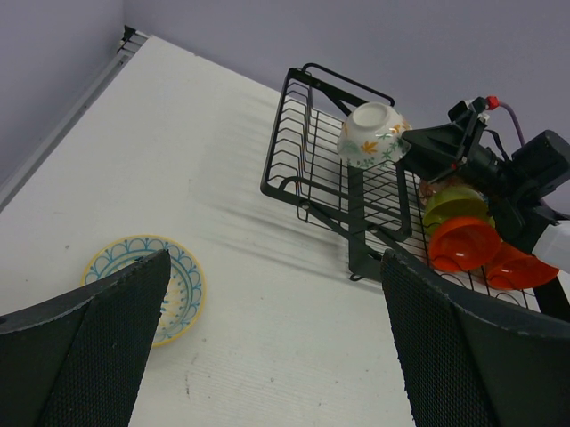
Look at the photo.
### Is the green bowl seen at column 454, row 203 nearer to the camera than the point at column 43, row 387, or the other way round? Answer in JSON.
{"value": "point at column 43, row 387"}

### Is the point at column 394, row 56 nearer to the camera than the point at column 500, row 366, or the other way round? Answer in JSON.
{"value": "point at column 500, row 366"}

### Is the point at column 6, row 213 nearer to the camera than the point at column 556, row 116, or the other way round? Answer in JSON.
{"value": "point at column 6, row 213"}

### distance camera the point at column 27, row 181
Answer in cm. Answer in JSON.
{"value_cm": 42.9}

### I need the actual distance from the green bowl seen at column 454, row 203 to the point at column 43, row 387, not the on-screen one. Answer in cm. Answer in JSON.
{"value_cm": 60.6}

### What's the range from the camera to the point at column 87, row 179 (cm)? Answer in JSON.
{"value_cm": 45.5}

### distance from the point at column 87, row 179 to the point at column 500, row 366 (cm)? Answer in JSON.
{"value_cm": 50.4}

